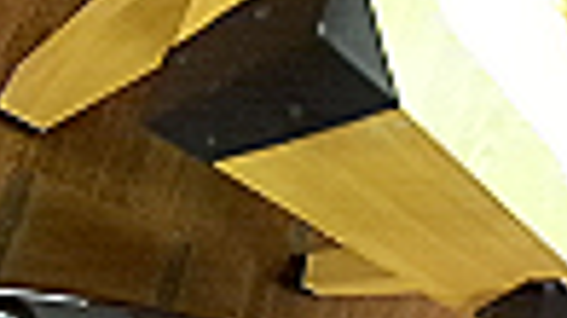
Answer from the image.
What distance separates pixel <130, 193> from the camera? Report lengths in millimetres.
998
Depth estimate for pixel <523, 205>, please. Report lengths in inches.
11.4
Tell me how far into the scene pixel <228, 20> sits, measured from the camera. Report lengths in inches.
10.5
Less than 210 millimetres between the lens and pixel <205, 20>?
no
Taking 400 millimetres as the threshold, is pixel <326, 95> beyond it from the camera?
no
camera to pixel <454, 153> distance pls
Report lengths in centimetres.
24.9
